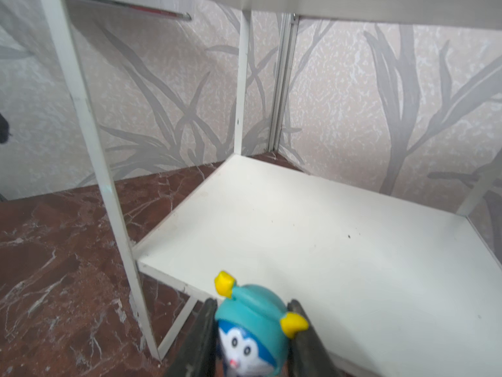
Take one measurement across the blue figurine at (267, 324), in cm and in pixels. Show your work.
True span ≈ 3.1 cm
Edge pixels: (218, 324), (308, 324)
Span in the image = 308 - 218 = 90 px
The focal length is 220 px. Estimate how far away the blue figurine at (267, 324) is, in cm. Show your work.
Distance from the camera = focal length × true span / span in the image = 220 × 3.1 / 90 = 7.6 cm
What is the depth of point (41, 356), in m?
0.247
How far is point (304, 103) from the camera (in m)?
0.649
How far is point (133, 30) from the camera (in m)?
0.472
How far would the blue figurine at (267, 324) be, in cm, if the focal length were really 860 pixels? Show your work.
Distance from the camera = focal length × true span / span in the image = 860 × 3.1 / 90 = 29.6 cm
